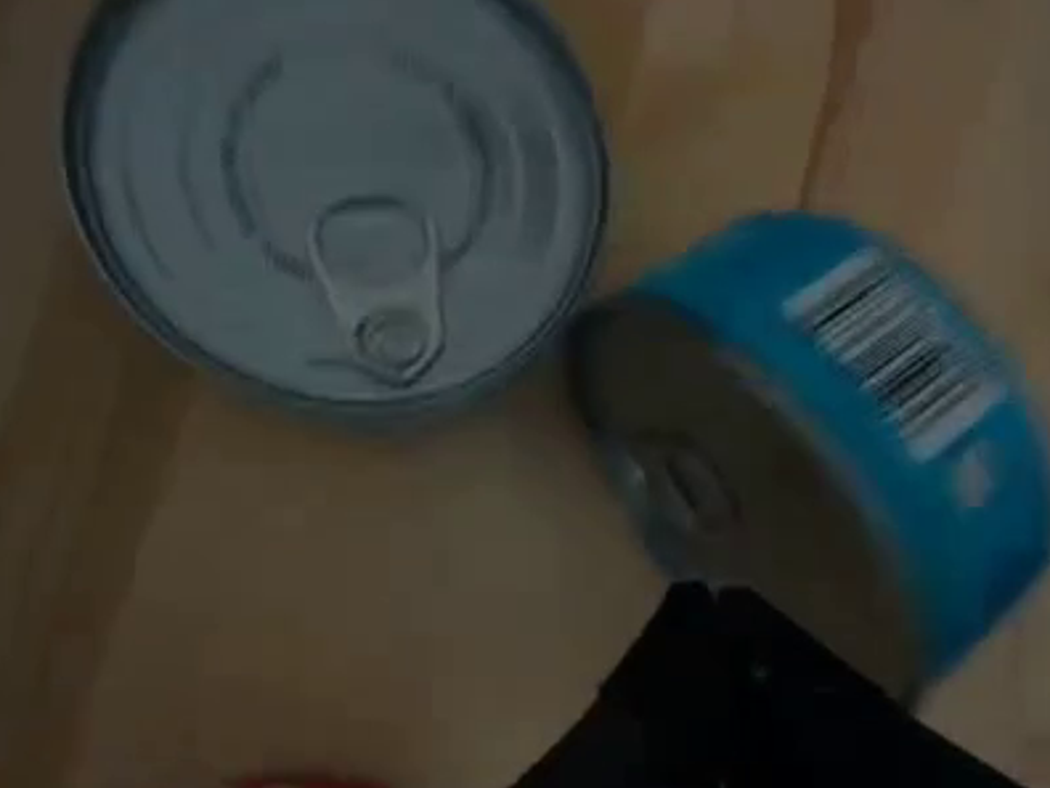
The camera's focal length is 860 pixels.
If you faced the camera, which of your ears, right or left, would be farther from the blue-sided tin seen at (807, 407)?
right
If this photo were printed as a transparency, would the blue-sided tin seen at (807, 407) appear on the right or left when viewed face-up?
right
